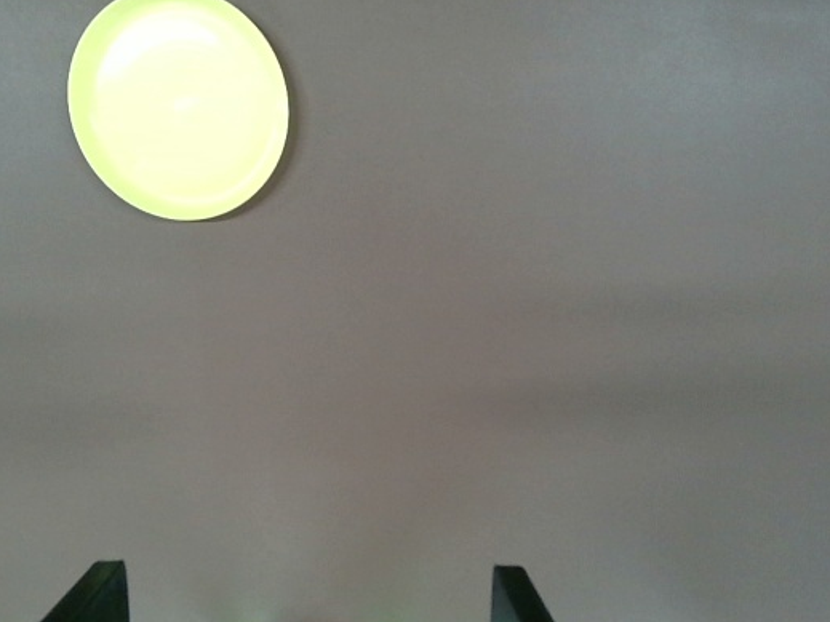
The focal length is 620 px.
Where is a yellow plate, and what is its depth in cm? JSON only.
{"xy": [178, 85], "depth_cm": 52.1}
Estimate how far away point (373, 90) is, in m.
0.523
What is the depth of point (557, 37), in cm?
50.9
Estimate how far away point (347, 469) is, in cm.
64.3
